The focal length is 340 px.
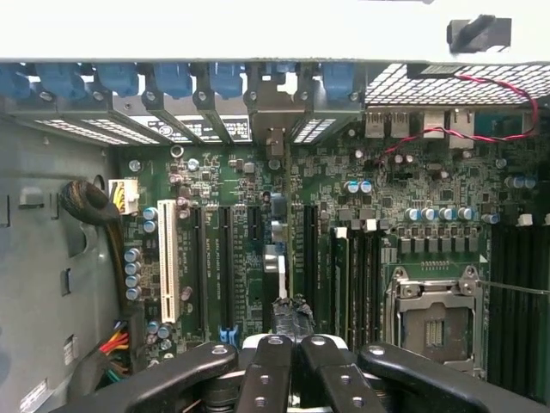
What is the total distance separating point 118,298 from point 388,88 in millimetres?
229

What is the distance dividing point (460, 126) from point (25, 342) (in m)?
0.27

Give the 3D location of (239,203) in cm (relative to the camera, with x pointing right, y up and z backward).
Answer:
(-2.5, 0.5, -24.7)

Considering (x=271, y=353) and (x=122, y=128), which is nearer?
(x=271, y=353)

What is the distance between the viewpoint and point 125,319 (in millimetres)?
226

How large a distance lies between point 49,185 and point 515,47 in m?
0.20

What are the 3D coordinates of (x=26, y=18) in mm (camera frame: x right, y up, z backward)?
(-67, 52, -91)

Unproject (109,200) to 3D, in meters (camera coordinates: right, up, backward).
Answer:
(-0.103, 0.007, -0.211)

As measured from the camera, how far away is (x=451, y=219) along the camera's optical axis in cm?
25.3

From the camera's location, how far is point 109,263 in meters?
0.24

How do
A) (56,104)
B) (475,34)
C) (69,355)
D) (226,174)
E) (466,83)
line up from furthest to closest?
1. (226,174)
2. (69,355)
3. (466,83)
4. (56,104)
5. (475,34)

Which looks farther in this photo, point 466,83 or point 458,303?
point 458,303

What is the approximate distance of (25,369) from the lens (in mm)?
154

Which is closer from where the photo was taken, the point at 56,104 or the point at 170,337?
the point at 56,104

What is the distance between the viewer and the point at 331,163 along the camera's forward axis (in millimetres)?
248

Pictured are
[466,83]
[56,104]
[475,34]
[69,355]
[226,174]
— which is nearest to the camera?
[475,34]

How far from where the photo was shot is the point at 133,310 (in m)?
0.24

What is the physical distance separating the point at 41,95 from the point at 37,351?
120 millimetres

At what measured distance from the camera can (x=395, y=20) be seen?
95 millimetres

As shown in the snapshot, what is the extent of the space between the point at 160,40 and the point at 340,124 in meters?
0.10

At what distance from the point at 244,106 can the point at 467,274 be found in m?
0.22

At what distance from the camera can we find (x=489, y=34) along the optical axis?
0.320ft

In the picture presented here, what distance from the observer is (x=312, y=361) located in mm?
97
